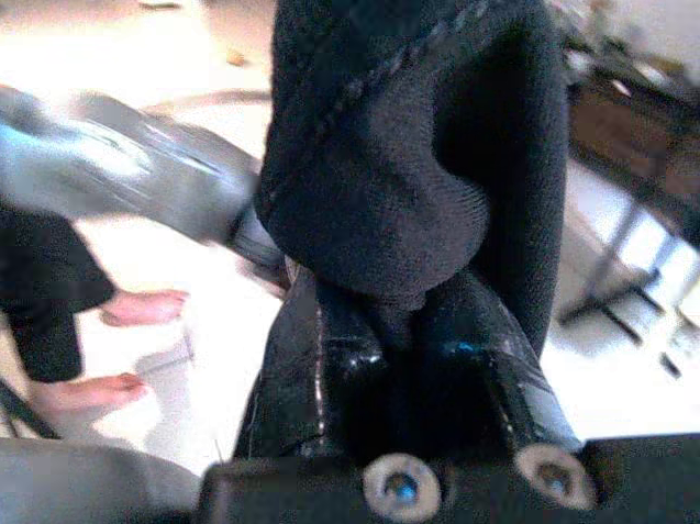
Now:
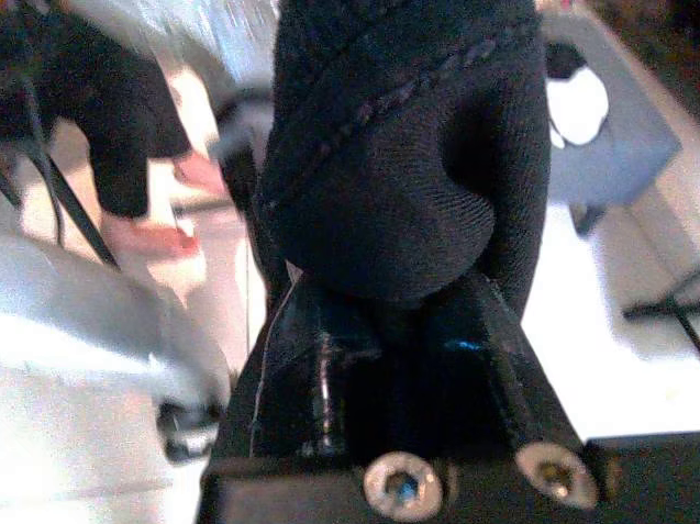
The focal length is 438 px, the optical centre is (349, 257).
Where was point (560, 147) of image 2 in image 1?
hidden
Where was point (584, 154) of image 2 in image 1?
hidden
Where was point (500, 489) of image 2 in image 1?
on the gripper
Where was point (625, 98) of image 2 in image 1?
hidden
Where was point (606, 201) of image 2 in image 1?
hidden
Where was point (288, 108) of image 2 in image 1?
on the gripper
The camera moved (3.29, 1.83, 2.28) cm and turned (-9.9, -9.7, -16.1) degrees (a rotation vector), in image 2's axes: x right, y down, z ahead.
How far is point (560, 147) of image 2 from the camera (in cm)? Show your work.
Same point in image 1: hidden, so can't triangulate
Depth by eye ~ 86.8 cm
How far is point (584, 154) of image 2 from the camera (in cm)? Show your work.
Same point in image 1: hidden, so can't triangulate
Depth by eye ~ 86.5 cm
